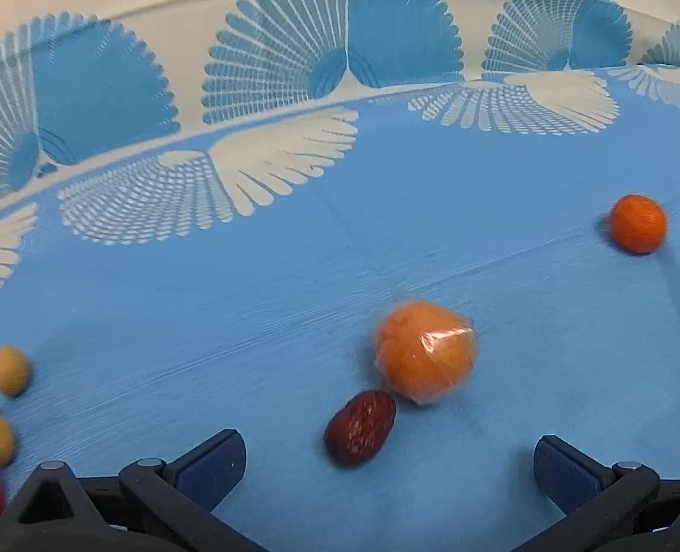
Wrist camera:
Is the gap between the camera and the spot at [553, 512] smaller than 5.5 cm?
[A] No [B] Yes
[A]
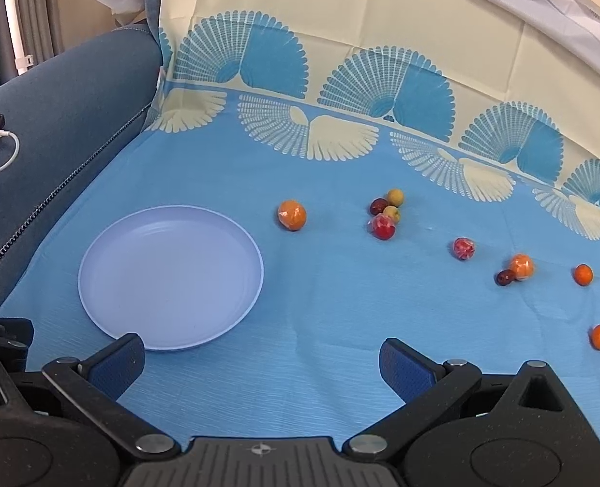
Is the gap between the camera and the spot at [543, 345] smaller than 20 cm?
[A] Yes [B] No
[B]
